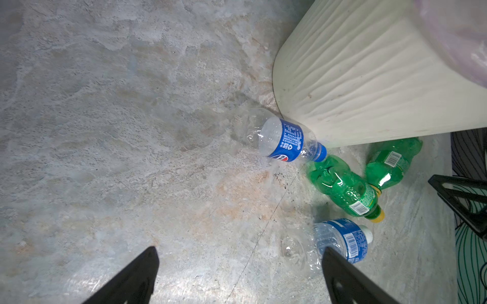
Q: If a tool sweeps the yellow cap at pixel (x=378, y=220) rightward in the camera image, does the yellow cap at pixel (x=378, y=220) get closer to the blue label at pixel (x=286, y=152)?
1. yes
2. no
A: 2.
Q: If a pan meant to centre the yellow cap at pixel (x=378, y=220) went the wrong way, which edge of the view would the yellow cap at pixel (x=378, y=220) drift toward, right or left?
1. right
2. left
A: 1.
